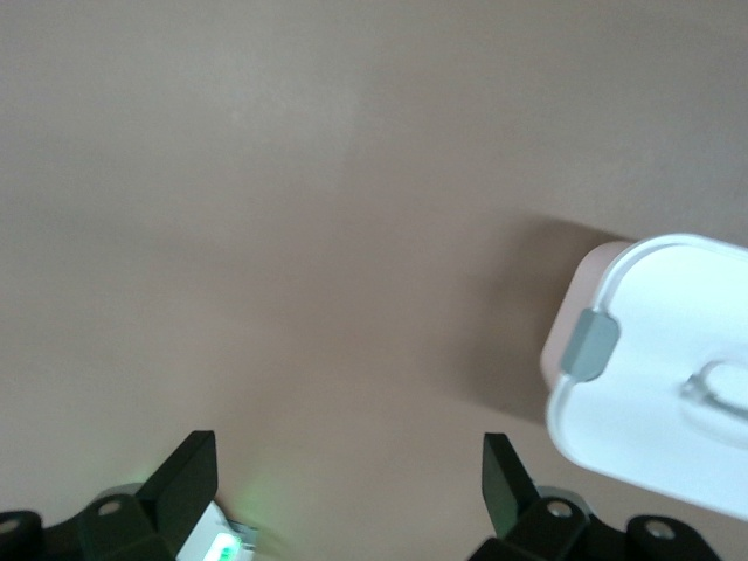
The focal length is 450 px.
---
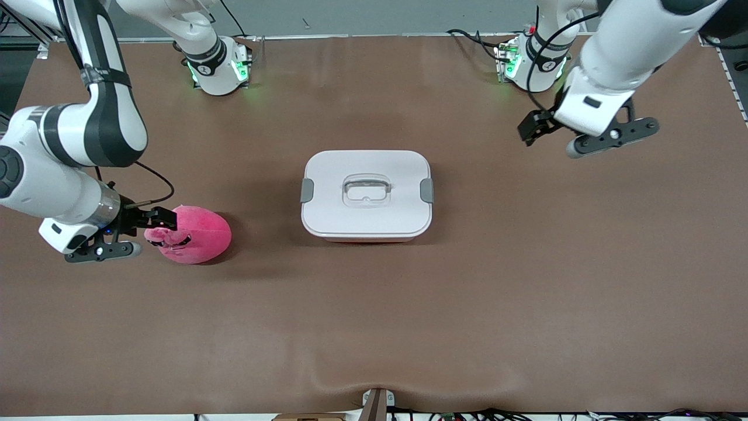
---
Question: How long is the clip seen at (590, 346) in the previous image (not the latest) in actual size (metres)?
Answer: 0.067

